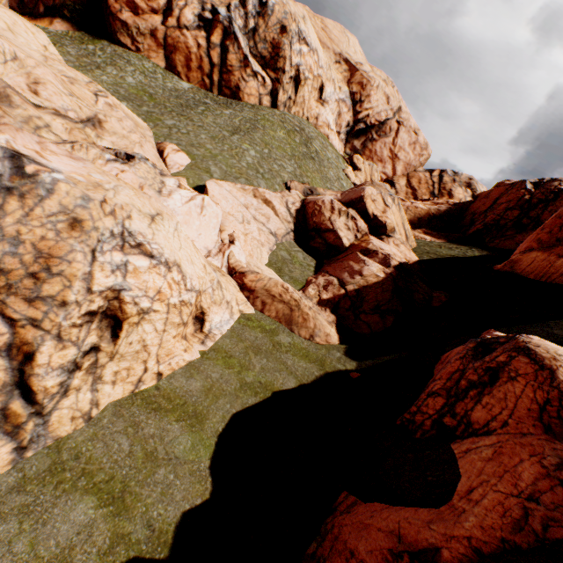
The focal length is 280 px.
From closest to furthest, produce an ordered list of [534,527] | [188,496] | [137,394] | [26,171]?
[534,527] → [26,171] → [188,496] → [137,394]

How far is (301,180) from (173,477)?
104ft

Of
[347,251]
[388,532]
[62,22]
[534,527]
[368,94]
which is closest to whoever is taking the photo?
[534,527]

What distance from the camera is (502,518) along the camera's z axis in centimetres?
589

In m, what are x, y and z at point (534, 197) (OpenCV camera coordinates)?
(31.11, -10.33, 34.62)

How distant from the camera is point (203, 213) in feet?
54.3

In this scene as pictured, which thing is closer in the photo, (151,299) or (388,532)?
(388,532)

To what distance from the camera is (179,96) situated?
35094 millimetres

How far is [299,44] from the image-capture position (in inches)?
1642

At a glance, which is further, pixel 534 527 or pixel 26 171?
pixel 26 171

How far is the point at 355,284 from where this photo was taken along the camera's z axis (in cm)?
1959

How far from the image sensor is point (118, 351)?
9617mm

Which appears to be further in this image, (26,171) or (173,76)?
(173,76)

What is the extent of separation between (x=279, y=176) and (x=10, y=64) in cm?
2158

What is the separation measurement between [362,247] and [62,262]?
801 inches

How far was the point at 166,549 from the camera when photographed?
760 cm

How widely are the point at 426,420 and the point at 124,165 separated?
658 inches

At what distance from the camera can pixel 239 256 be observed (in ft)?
59.8

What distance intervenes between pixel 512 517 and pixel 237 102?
1873 inches

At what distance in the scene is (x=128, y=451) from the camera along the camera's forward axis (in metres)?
9.13

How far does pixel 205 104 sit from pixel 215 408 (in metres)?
38.0

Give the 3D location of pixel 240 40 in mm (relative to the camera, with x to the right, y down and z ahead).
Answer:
(-5463, -32248, 37594)

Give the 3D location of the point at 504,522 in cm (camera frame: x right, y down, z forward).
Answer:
(462, 498, 583)
